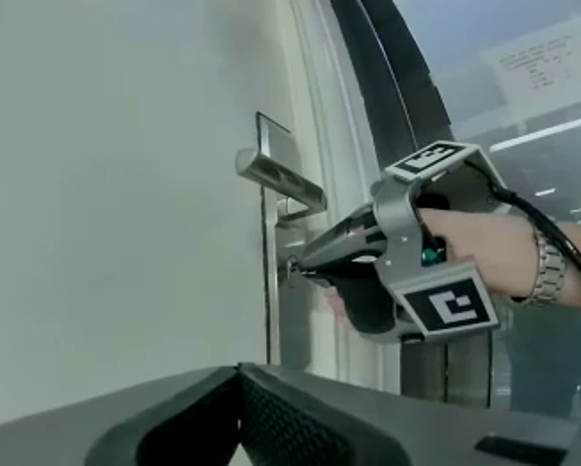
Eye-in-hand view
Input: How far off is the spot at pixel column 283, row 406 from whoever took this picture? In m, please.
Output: 0.082 metres
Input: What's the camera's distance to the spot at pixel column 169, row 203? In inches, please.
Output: 8.1 inches
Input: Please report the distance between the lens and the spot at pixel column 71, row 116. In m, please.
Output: 0.147 metres
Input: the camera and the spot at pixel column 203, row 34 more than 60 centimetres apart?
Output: no
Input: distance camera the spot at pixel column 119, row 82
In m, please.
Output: 0.182 metres
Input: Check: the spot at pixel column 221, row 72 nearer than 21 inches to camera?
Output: yes
